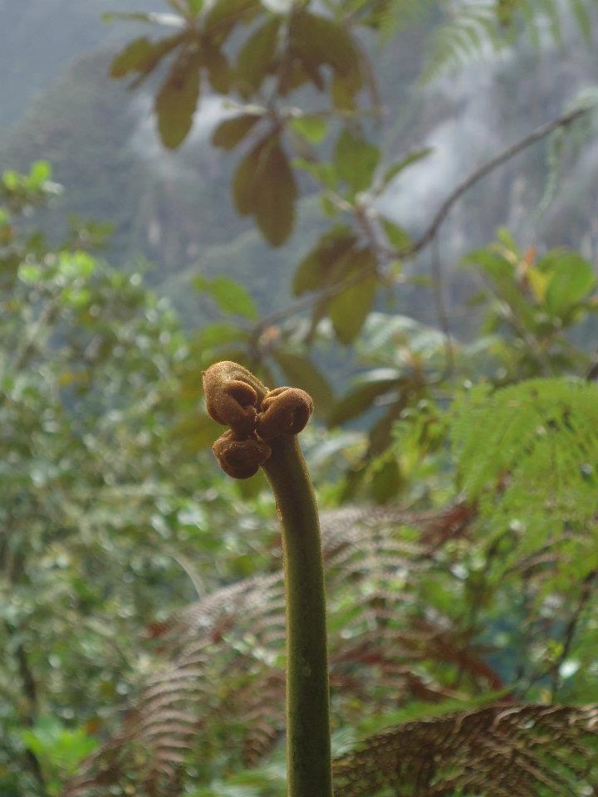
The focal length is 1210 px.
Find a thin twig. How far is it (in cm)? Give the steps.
Position in the image: (428, 230)
Opposite edges: (252, 337), (585, 108)
Apparent size = √((585 − 252)² + (337 − 108)²) = 404 px
Physical size ≈ 27.7 cm
Depth = focal length × physical size / apparent size = 1210 × 27.7 / 404 = 83.0 cm
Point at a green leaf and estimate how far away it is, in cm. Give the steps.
Position in the image: (267, 189)
Opposite edges: (260, 141), (275, 246)
Apparent size = √((275 − 260)² + (246 − 141)²) = 106 px
Physical size ≈ 8.4 cm
Depth = focal length × physical size / apparent size = 1210 × 8.4 / 106 = 95.9 cm
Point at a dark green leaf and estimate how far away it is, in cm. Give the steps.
Position in the image: (178, 100)
Opposite edges: (168, 148), (188, 56)
Apparent size = √((188 − 168)² + (148 − 56)²) = 94 px
Physical size ≈ 7.0 cm
Depth = focal length × physical size / apparent size = 1210 × 7.0 / 94 = 90.1 cm
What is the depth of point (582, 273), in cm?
88.4
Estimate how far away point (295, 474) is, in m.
0.392
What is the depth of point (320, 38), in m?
0.849
